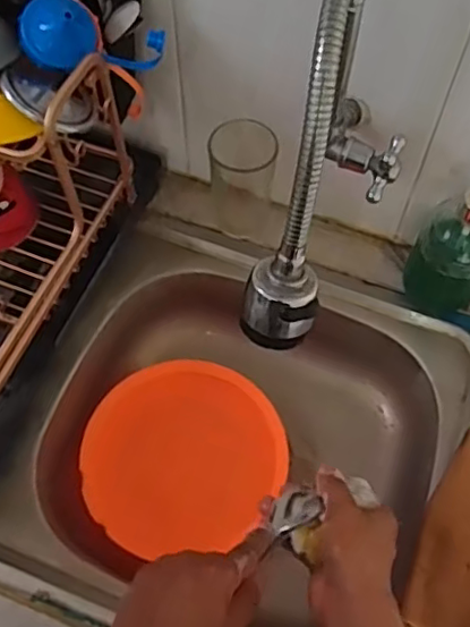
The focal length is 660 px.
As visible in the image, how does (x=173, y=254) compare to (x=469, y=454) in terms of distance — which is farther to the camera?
(x=173, y=254)

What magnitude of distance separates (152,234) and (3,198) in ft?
0.541

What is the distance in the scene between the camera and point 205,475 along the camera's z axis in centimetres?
70.4

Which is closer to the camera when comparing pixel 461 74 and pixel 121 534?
pixel 461 74

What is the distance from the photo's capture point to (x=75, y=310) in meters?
0.653

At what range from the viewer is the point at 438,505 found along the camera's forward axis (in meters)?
0.589

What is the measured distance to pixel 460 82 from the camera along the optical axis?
0.522m

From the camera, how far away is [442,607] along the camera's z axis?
55.1cm

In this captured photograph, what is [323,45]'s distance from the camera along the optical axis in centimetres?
33.5

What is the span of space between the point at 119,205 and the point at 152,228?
0.060 meters

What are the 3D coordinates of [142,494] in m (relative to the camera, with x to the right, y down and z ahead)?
(-0.095, 0.185, 0.689)

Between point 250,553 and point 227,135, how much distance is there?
388 millimetres

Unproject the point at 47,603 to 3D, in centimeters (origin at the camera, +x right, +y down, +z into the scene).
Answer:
(-15.4, 23.7, 55.9)

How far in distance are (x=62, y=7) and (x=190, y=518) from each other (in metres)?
0.489

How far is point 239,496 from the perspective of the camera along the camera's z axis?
69.4cm

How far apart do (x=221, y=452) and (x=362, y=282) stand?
238mm

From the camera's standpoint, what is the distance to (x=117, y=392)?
719 millimetres

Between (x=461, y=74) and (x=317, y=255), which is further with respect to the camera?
(x=317, y=255)

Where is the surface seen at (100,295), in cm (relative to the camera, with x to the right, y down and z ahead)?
(-14.1, -1.9, 69.6)

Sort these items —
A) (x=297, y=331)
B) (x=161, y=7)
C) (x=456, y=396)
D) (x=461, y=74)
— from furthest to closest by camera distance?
(x=456, y=396)
(x=161, y=7)
(x=461, y=74)
(x=297, y=331)

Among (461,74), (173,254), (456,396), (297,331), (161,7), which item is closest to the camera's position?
(297,331)

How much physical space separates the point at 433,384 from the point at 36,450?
0.390 meters

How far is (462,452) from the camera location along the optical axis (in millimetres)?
604
